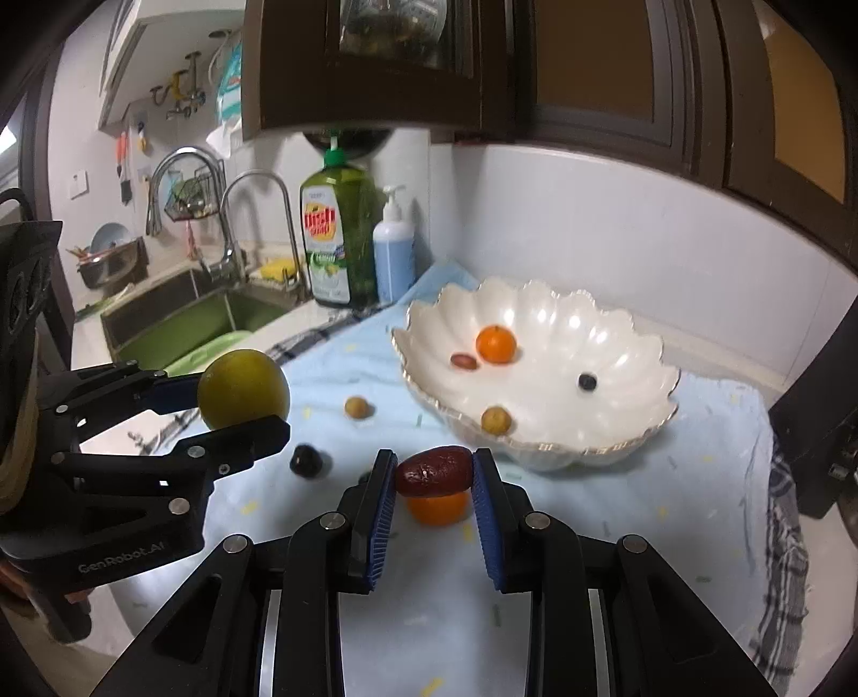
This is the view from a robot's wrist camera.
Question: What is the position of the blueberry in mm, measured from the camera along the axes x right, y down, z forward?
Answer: (165, 13, 326)

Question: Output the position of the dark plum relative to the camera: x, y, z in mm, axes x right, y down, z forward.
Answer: (-103, 74, 247)

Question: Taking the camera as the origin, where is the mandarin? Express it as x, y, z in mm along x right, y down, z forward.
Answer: (68, -27, 357)

